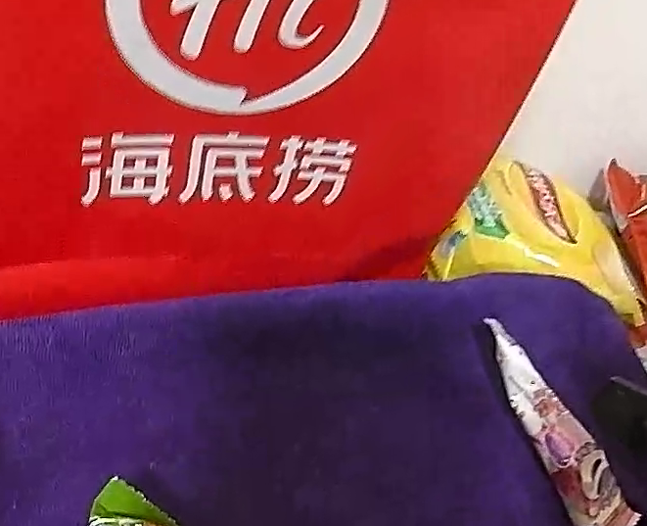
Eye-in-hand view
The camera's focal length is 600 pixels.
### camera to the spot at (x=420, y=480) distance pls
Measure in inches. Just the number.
9.2

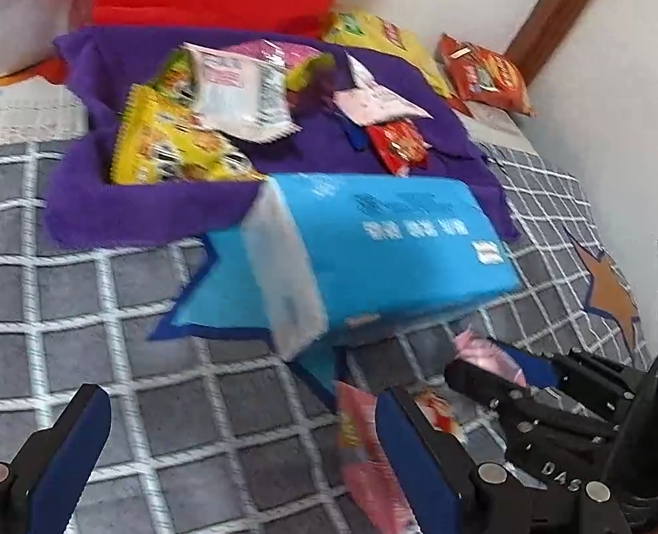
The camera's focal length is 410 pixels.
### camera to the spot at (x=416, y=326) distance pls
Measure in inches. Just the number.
10.1

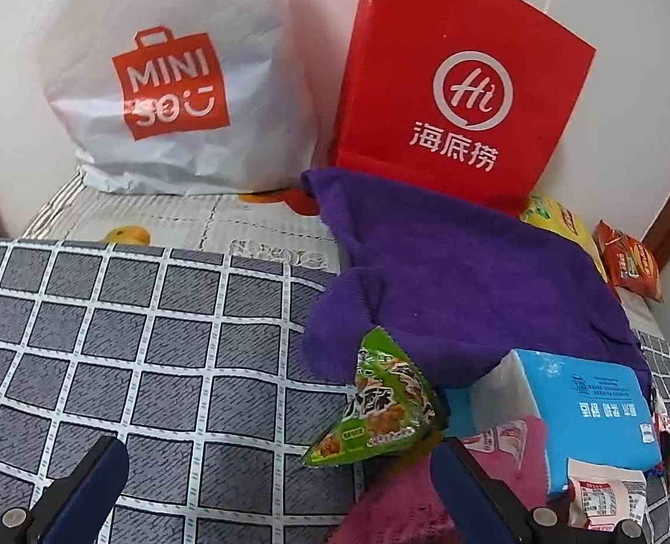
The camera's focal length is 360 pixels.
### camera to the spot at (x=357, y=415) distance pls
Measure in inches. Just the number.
6.1

